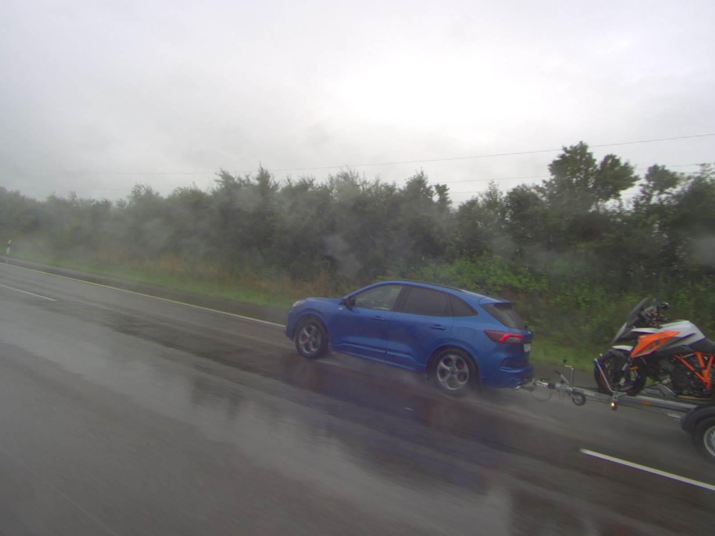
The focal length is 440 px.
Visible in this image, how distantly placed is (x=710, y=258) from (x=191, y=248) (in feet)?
88.2

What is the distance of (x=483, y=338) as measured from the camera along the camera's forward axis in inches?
247

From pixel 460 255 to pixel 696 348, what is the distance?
16.1 metres

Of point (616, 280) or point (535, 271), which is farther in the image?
point (535, 271)

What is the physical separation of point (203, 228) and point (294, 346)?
2305cm

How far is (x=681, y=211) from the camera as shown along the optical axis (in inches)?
617

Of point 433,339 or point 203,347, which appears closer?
point 433,339

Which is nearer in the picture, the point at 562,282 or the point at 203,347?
the point at 203,347

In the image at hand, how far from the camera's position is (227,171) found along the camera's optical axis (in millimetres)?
25693

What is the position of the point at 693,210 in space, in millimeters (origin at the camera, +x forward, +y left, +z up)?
(15452, -11972, 1982)

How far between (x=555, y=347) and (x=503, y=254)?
51.7 ft

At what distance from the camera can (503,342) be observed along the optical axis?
6.12 meters

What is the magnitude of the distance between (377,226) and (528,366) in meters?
16.7

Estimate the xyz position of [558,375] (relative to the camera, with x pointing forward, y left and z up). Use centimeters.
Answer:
(575, -267, -137)

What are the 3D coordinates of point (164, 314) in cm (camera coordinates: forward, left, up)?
(1142, 495, -115)

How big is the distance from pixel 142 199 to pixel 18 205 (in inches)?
729

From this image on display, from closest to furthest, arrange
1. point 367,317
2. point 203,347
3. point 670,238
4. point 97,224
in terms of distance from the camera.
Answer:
point 367,317
point 203,347
point 670,238
point 97,224

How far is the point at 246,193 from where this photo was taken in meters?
25.7

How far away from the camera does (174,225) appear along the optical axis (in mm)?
31319

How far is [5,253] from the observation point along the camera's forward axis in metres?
32.0

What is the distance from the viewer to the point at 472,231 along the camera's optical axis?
2043 centimetres

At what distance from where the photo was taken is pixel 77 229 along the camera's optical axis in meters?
36.8

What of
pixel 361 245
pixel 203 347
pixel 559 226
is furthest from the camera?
pixel 361 245
